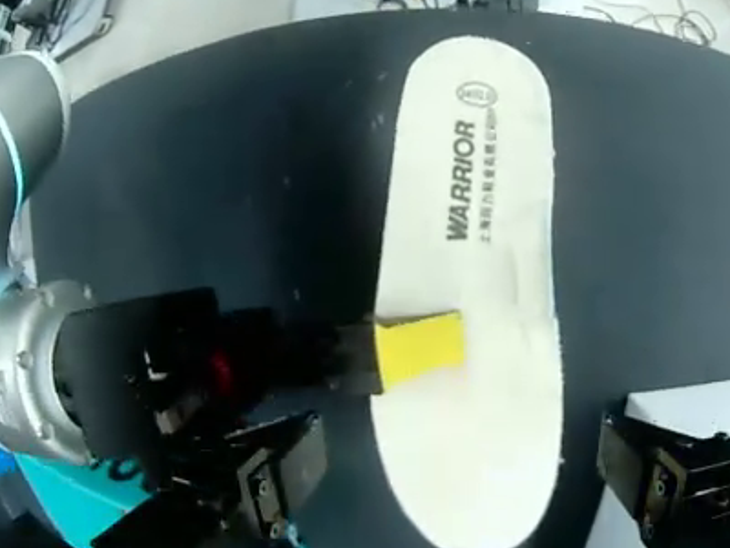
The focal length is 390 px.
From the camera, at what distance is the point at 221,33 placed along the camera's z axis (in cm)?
100.2

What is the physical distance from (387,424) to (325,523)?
0.359 metres

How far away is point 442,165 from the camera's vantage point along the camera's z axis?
5.83 inches

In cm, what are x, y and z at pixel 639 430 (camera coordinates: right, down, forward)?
(6.6, 4.0, 7.2)

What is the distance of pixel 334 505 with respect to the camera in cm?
39.8

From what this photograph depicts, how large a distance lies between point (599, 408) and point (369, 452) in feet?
0.780

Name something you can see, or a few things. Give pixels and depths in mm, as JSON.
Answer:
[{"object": "insole", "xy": [477, 187], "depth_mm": 148}]

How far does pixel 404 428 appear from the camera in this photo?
154 millimetres

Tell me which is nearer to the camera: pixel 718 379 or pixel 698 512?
pixel 698 512

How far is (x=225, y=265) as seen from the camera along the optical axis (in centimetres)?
35.3

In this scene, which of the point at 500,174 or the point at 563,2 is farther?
the point at 563,2

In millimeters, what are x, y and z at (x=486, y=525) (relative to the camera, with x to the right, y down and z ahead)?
(50, 118, 146)

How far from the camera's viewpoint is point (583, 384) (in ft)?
1.011

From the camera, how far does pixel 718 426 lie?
212 mm

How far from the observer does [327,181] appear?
31.6 centimetres

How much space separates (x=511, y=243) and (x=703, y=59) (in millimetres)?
325

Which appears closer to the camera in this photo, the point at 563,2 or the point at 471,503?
the point at 471,503

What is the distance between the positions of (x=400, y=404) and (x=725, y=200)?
1.158ft
